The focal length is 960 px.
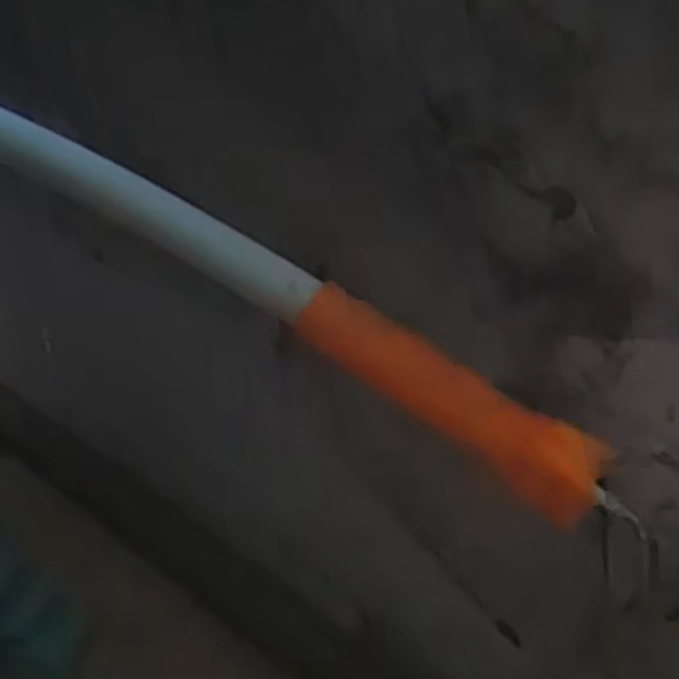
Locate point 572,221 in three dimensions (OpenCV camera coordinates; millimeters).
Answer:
(108, -54, 472)

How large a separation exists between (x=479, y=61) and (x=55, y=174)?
0.212 metres

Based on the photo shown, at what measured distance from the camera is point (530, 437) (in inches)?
16.83

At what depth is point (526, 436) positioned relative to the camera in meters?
0.428

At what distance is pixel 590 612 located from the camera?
1.798 ft

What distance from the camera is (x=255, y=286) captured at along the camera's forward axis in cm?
46.3

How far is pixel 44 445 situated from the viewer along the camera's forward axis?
3.412ft

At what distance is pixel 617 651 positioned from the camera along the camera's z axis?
54.2cm

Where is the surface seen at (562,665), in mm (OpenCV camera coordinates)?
(133, 197, 577)

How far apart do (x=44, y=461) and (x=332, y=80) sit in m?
0.659

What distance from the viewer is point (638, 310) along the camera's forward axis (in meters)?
0.466

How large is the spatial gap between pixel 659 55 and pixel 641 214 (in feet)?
0.229

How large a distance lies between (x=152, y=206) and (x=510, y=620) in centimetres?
33.6

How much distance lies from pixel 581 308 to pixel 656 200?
0.065 metres

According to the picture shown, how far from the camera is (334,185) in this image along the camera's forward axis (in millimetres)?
562

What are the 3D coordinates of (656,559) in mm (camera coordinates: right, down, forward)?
(164, 116, 512)

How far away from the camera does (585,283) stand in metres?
0.479
